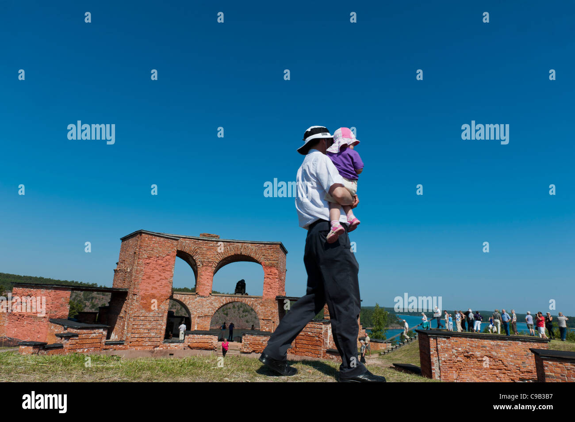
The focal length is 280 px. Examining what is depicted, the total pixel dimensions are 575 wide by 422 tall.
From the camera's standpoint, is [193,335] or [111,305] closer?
[193,335]

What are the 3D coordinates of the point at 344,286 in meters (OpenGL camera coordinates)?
(0.51, -0.67, -2.53)

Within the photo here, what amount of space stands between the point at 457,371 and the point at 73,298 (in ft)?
170

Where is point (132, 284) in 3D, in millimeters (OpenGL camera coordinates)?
(-8746, -4154, -16000)

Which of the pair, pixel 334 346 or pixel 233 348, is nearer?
pixel 334 346

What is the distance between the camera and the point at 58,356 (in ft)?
9.62

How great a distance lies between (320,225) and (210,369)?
1.69m

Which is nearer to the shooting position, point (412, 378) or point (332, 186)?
point (332, 186)

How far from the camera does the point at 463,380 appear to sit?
32.0 ft

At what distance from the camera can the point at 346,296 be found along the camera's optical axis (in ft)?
8.27

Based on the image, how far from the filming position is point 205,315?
1936 centimetres

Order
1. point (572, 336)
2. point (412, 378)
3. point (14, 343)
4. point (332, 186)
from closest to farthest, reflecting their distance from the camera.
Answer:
point (332, 186), point (412, 378), point (14, 343), point (572, 336)

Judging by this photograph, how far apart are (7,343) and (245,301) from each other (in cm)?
1203

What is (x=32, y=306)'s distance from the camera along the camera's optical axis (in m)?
13.5

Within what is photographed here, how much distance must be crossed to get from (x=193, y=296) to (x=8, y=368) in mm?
18240

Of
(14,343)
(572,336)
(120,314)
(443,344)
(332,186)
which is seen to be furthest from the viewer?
(572,336)

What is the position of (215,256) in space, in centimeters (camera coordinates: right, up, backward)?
(-521, -332, -2039)

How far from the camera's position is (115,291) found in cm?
1630

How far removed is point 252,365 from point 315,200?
187cm

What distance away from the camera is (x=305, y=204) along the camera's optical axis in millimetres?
2775

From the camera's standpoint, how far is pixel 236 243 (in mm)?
20578

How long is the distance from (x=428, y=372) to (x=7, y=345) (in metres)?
18.3

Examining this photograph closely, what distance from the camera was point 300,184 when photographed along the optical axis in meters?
2.90
